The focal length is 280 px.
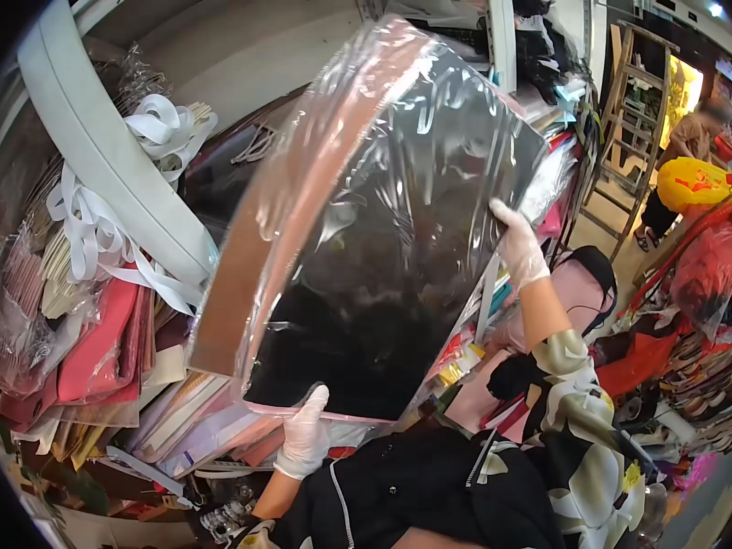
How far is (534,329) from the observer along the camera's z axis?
35.4 cm

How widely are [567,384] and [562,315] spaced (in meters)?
0.119

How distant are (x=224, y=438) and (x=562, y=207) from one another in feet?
4.677

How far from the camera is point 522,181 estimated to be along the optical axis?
396 mm

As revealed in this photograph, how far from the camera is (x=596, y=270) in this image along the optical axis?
2.928ft

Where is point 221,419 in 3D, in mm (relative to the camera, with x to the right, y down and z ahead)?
(-311, 304, 479)

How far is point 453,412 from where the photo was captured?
145.1 cm

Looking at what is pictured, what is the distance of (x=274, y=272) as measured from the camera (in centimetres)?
28.7

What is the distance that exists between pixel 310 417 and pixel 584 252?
1.219 meters

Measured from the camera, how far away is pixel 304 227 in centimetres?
29.2

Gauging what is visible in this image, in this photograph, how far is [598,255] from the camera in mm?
900

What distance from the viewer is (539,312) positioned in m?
0.353

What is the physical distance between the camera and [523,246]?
0.392m

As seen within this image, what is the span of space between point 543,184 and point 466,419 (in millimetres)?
1350

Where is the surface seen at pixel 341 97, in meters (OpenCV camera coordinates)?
(-0.032, -0.206, 0.281)

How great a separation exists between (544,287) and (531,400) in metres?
0.172

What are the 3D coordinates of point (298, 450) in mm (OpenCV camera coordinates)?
(-94, 234, 315)
